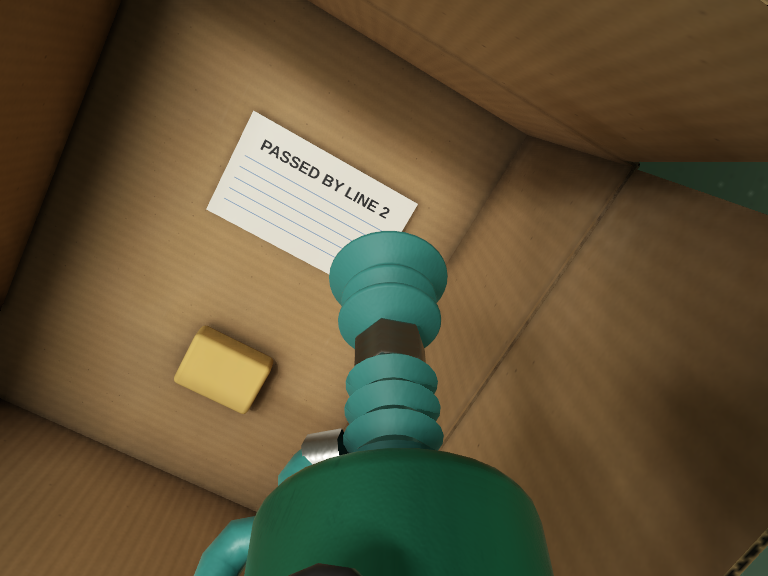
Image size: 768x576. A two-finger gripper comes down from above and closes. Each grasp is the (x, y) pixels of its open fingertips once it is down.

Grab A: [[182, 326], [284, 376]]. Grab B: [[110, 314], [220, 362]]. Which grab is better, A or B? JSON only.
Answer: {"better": "A", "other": "finger_hits_object"}

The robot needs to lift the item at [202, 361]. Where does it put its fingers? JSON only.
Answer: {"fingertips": [[172, 341], [281, 385]]}

